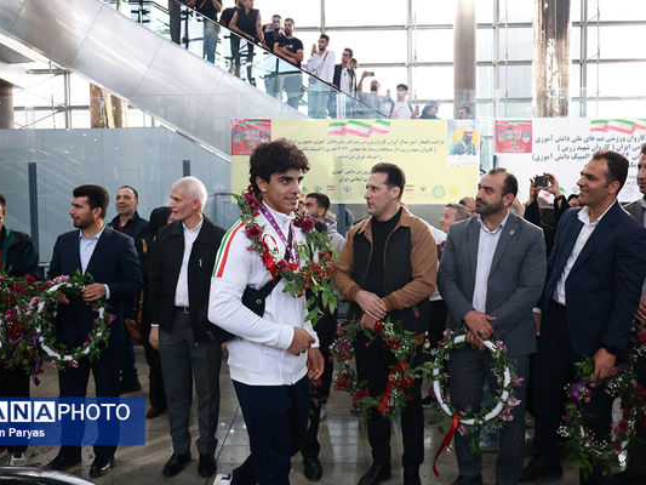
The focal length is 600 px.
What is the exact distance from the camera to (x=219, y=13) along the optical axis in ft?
31.0

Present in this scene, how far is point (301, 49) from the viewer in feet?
32.9

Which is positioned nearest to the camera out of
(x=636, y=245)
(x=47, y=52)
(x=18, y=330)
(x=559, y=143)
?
(x=636, y=245)

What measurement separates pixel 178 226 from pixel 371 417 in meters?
1.67

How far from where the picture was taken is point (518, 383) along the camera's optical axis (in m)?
3.23

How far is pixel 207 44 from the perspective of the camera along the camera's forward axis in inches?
338

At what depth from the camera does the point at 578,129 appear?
729 centimetres

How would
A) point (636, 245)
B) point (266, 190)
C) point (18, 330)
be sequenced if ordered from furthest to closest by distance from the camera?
point (18, 330), point (636, 245), point (266, 190)

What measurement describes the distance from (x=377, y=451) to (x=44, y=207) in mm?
5641

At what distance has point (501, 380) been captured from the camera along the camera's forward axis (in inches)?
128

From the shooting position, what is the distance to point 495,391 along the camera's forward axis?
336 cm

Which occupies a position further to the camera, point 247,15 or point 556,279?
point 247,15

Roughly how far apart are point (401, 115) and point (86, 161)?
3.95 metres

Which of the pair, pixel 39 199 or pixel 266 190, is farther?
pixel 39 199

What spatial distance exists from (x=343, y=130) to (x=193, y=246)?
151 inches

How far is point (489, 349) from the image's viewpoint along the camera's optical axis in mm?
3327

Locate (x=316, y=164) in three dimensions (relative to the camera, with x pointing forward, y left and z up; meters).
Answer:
(7.00, 0.07, 0.91)

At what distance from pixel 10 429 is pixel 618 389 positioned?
377 cm

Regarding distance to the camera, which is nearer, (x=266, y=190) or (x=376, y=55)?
(x=266, y=190)

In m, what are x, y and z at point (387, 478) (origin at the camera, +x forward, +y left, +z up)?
(3.61, -0.38, -1.41)

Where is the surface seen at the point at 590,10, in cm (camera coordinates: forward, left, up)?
(1783, -788, 683)

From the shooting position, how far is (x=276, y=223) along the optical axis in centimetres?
247

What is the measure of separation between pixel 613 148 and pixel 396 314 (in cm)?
528
